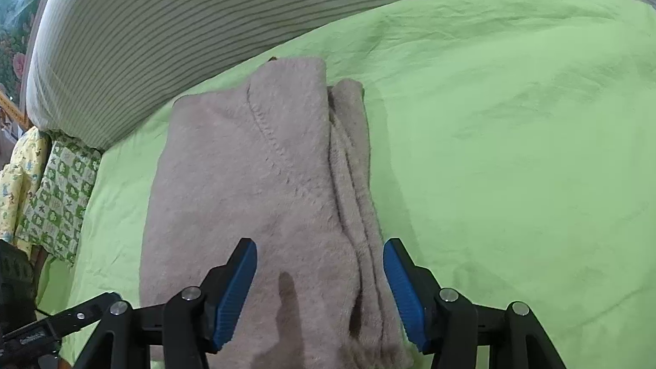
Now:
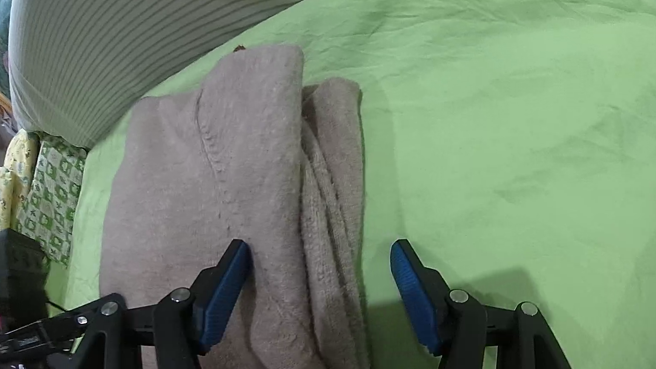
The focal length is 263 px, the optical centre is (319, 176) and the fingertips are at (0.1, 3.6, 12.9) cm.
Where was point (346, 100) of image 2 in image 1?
[355, 92]
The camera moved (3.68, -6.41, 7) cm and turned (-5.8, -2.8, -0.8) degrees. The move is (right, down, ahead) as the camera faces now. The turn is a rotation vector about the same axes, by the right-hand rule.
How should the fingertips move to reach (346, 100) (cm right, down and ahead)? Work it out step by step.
Same point in image 1: (355, 92)
Lens distortion: too large to triangulate
Depth by eye ≈ 15.5 cm
Right of the camera = (x - centre x) × depth / focal length = (346 - 319) × 15.5 / 263 = 1.6 cm
Down from the camera = (y - centre y) × depth / focal length = (100 - 176) × 15.5 / 263 = -4.5 cm
Offset = (right, down, depth) - fingertips = (1.6, -4.5, 15.5) - (0.1, 3.6, 12.9) = (1.5, -8.1, 2.6) cm
Between the fingers? no
